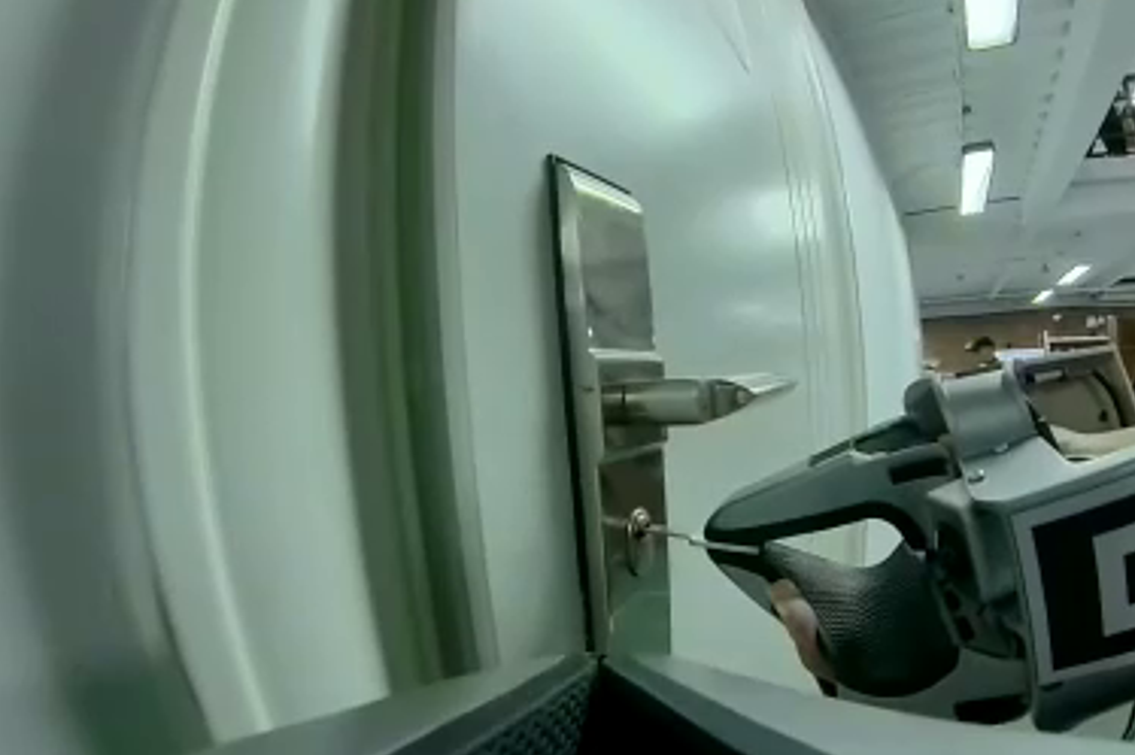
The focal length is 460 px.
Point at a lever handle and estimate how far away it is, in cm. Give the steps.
Location: (641, 404)
Edge pixels: (602, 406), (771, 396)
Size in pixels = sqrt((771 - 602)**2 + (406 - 396)**2) = 169 px
True size ~ 8.6 cm
Depth = focal length * true size / size in pixels = 460 * 8.6 / 169 = 23.4 cm
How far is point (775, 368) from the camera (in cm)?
47.6
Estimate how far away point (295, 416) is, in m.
0.137
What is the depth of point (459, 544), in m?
0.174
